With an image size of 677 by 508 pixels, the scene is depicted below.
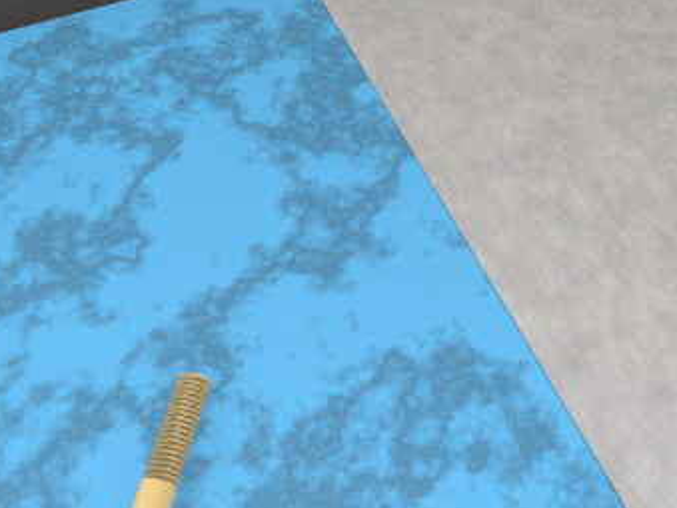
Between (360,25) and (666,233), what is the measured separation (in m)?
0.882

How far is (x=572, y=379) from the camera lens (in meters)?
1.259

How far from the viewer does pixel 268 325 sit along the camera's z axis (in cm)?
49.6

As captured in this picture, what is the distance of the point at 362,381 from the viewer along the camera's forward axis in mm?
469

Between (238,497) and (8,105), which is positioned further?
(8,105)

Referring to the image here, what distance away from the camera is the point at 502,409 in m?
0.452

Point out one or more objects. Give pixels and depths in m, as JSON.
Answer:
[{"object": "bolt", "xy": [156, 483], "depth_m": 0.416}]

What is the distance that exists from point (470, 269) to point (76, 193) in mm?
300

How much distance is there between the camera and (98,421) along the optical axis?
46.9 cm

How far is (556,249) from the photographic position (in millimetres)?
1403

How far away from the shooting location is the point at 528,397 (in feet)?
1.493

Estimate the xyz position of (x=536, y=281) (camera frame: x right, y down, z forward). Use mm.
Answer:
(371, 51, 1368)

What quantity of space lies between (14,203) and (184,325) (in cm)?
17.7

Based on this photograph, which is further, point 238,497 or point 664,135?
point 664,135

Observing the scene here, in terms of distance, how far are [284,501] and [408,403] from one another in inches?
3.61

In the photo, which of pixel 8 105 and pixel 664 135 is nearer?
pixel 8 105

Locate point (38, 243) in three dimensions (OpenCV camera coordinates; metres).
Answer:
(-0.214, -0.008, 0.546)

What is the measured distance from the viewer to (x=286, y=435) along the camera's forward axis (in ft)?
1.491
